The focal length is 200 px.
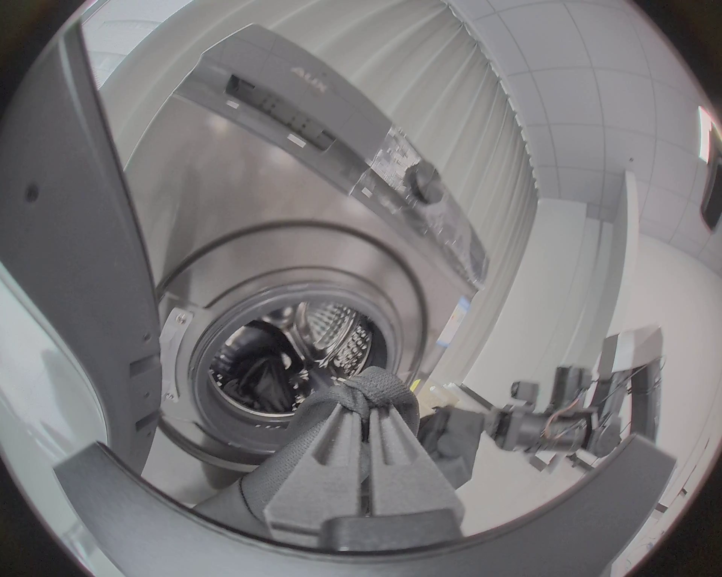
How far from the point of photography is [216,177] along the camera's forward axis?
13.2 cm

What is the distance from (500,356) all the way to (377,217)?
248.1 cm

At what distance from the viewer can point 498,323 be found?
2.036 metres

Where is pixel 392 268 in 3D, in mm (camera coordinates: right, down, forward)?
(43, -28, 267)

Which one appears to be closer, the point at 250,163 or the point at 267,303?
the point at 250,163

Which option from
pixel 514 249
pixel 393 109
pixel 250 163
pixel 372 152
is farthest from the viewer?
pixel 514 249

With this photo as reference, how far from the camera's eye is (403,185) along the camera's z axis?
21.6 cm

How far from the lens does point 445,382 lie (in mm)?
1891

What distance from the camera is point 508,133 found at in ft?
3.901

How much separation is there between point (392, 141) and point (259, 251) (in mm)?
198

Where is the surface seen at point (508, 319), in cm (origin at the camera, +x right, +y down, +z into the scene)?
(176.0, 37.6, 195.9)

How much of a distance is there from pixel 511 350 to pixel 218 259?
8.563ft

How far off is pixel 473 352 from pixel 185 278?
2.479 m

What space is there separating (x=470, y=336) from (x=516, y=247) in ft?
3.785

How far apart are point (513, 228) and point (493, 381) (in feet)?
5.568

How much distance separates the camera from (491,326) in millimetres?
2060

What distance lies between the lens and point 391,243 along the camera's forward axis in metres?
0.243

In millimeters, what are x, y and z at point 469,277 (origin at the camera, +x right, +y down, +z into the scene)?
(216, -22, 355)

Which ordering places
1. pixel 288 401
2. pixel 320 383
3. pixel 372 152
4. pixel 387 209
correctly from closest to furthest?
pixel 372 152 < pixel 387 209 < pixel 288 401 < pixel 320 383

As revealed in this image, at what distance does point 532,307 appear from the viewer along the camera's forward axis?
1.808m

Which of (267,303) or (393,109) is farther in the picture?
(393,109)

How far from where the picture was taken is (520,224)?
1.730 metres
